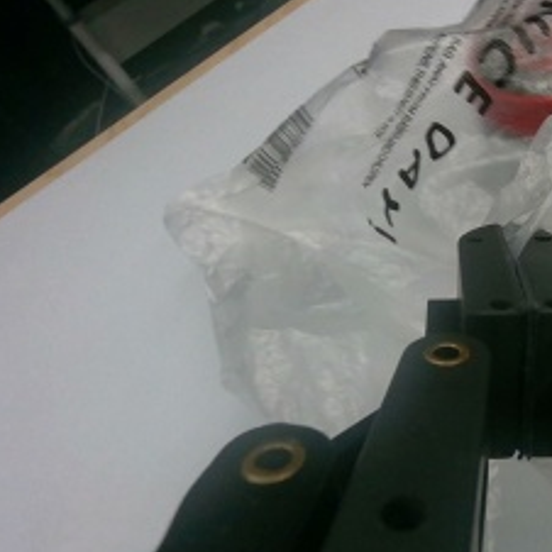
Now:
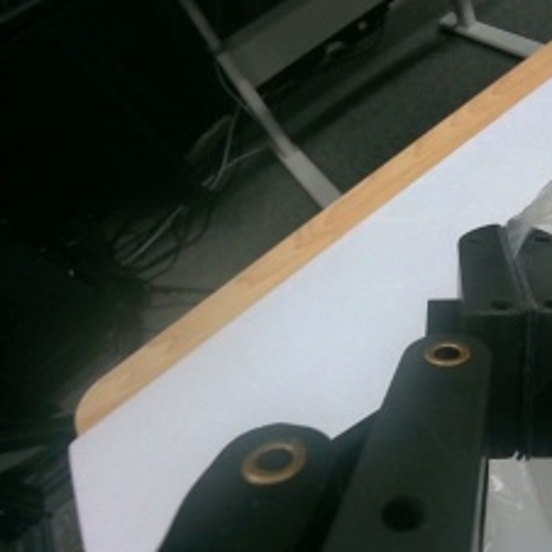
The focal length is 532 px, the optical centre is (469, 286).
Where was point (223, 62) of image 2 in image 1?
[78, 34]
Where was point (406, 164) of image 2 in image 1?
[219, 57]
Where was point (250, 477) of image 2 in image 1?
on the gripper
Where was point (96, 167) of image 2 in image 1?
out of view
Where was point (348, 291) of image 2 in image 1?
[146, 155]
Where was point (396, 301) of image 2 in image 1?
[190, 154]
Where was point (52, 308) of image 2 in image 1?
out of view
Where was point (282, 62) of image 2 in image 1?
[148, 37]
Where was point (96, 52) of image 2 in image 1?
out of view
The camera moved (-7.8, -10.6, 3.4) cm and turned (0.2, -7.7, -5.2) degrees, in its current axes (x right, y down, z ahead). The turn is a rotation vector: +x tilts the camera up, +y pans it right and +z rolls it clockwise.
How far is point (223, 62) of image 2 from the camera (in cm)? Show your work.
Match in image 1: (78, 34)
Lens distortion: small
Corrected for the turn = (78, 34) rotated by (-0.2, 7.7, 5.2) degrees = (201, 28)
Shift in y = 28 - 62 = -34 px
Pixels from centre = 28 - 286 = -258 px
Depth = (focal length · move down - pixels from centre · move ahead) / shift = (532 · (-10.6) - (-258) · 3.4) / (-34) = (-5639.2 - (-877.2)) / (-34) = -4762 / (-34) = 140.1 cm
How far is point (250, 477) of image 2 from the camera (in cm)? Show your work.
Match in image 1: it moves with the camera, so can't triangulate
Depth by eye ≈ 5.8 cm
